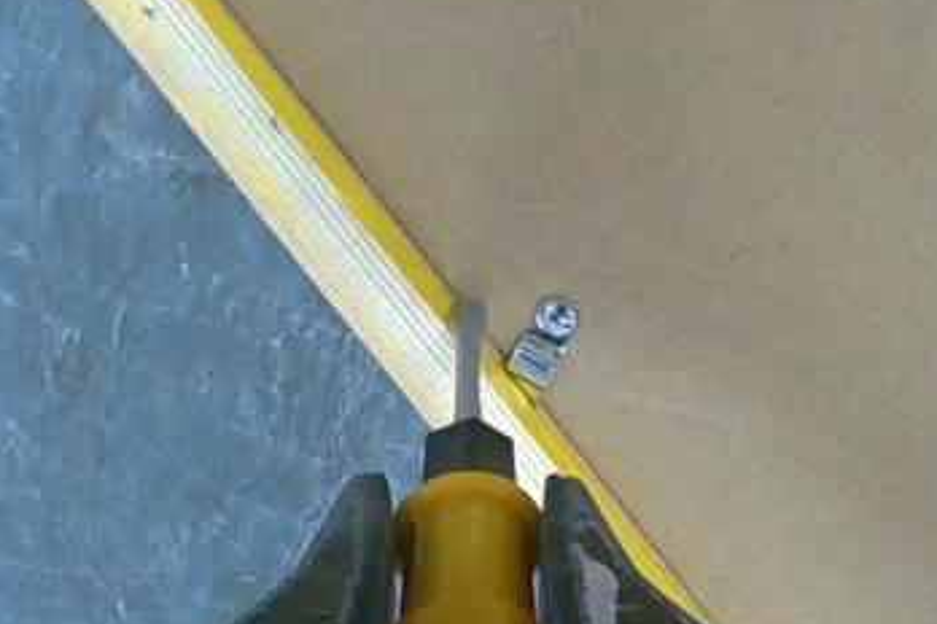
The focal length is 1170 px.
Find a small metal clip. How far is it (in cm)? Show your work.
Position in the image: (553, 321)
Endpoints: (523, 382), (565, 298)
Size in pixels = √((565 − 523)² + (382 − 298)²) = 94 px
Physical size ≈ 1.7 cm
Distance from the camera = focal length × physical size / size in pixels = 1170 × 1.7 / 94 = 21.2 cm
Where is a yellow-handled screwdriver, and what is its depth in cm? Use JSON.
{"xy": [475, 512], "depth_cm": 12.1}
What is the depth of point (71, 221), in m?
0.231
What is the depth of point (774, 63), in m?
0.172
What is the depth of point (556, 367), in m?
0.204
